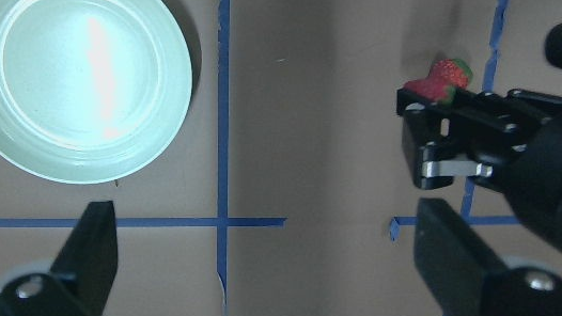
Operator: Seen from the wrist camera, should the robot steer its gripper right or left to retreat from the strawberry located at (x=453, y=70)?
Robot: Left.
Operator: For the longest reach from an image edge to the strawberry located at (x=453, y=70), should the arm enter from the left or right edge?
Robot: Left.
